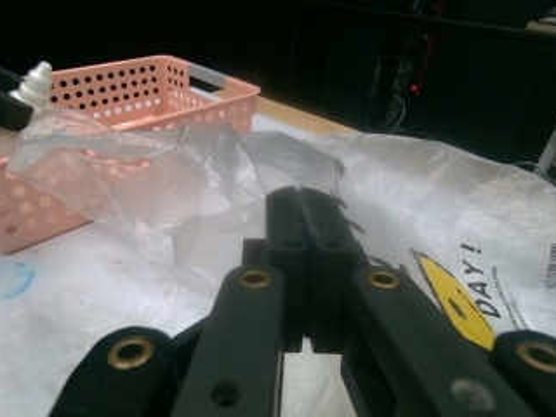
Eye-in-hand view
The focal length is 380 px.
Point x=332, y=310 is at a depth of 8.2 cm.
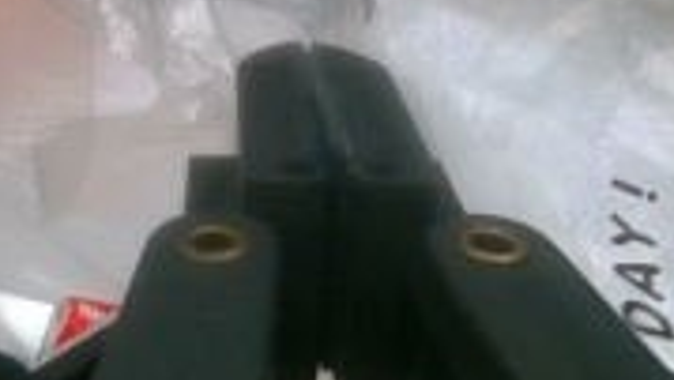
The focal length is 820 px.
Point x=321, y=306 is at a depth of 8.6 cm.
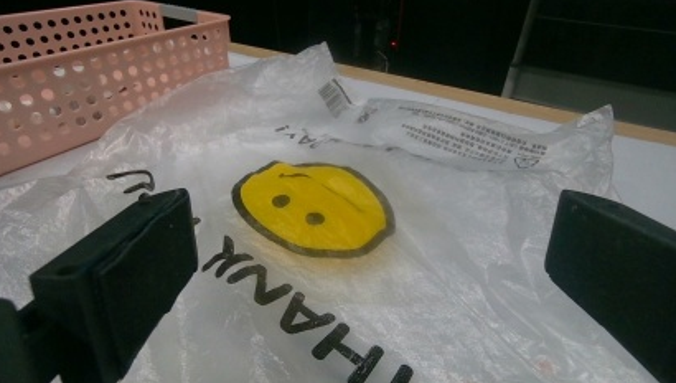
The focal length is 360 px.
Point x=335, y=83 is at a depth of 36.6 cm.
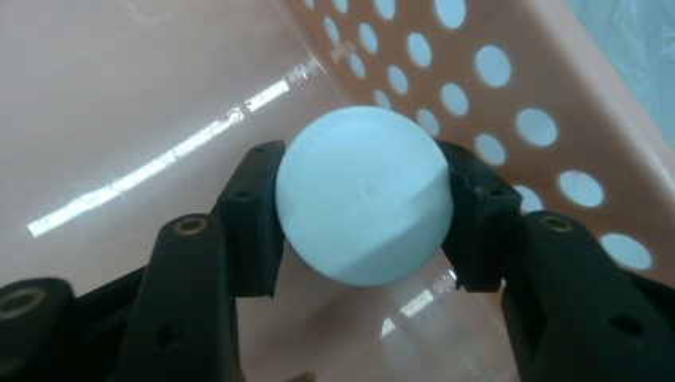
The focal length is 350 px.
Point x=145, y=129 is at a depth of 12.5 cm.
